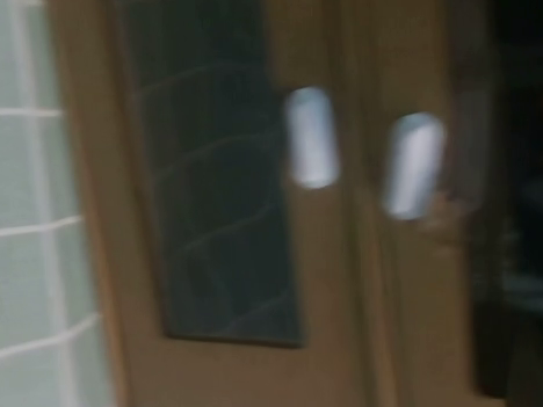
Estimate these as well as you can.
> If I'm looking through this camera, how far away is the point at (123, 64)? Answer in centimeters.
31.5 centimeters from the camera.
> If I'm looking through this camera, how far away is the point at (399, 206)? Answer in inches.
It's 10.3 inches away.
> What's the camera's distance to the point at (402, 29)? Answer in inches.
The point at (402, 29) sits about 10.0 inches away.
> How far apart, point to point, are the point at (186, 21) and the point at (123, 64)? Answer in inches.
~1.5 inches
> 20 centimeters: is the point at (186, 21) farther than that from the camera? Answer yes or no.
yes
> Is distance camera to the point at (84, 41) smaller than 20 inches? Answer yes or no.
yes
